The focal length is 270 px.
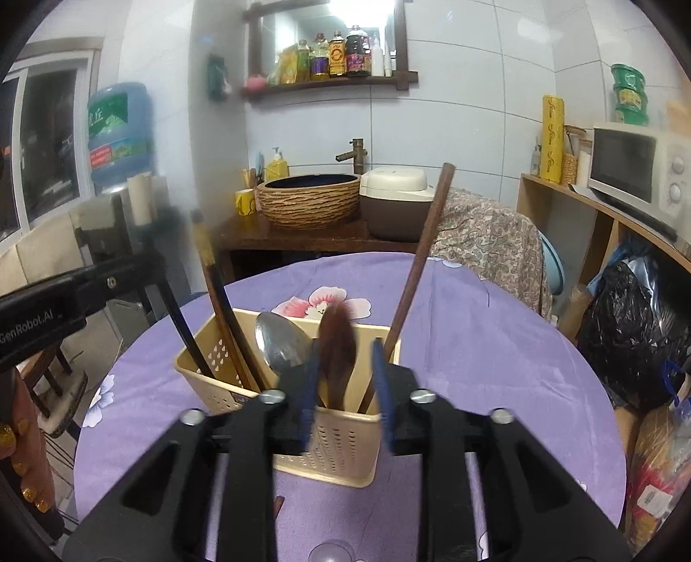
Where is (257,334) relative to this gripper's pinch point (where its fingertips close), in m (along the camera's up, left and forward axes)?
(-0.001, 0.060, 0.038)

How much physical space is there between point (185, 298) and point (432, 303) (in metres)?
0.983

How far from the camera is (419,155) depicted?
3.333 ft

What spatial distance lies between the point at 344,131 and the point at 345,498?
46.31 inches

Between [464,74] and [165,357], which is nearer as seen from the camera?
[165,357]

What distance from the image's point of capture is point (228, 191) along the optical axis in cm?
102.0

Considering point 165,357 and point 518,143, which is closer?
point 165,357

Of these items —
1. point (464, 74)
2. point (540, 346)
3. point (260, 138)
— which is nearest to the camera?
point (540, 346)

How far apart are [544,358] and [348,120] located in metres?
1.084

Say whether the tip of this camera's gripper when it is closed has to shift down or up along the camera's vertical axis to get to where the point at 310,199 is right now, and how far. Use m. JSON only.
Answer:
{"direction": "up", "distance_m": 0.271}

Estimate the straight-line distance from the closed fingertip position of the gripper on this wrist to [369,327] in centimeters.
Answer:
5.0

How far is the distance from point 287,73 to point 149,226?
31.54 inches

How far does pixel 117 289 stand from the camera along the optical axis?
9.2 centimetres

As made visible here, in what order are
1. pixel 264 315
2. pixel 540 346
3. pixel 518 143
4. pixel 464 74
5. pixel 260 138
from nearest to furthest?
pixel 264 315, pixel 540 346, pixel 464 74, pixel 518 143, pixel 260 138

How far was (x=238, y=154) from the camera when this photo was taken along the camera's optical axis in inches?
41.06

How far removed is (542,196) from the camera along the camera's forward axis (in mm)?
949

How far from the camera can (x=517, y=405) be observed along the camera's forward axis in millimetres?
250

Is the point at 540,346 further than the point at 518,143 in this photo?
No

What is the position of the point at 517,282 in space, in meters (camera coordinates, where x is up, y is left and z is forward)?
(-0.010, -0.521, 0.691)

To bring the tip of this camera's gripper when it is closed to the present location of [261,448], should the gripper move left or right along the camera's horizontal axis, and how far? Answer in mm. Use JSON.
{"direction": "left", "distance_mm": 21}

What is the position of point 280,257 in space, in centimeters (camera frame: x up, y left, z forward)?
(10.9, 32.6, 129.6)

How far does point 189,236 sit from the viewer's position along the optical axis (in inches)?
36.00

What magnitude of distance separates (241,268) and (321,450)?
903mm

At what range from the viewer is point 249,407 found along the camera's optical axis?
0.069 m

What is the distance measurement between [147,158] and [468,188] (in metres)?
1.339

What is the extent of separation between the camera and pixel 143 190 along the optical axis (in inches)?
24.87

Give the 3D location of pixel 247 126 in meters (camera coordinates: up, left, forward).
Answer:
(0.721, 0.468, 1.051)
